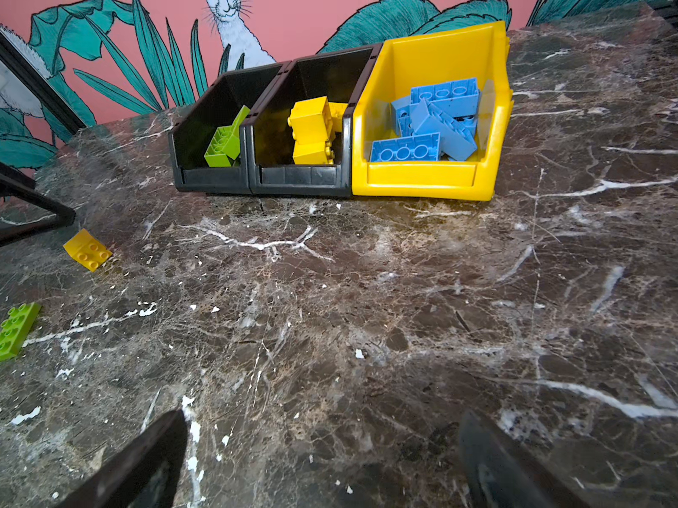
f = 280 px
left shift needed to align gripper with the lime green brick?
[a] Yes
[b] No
a
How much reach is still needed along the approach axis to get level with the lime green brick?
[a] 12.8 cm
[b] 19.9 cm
b
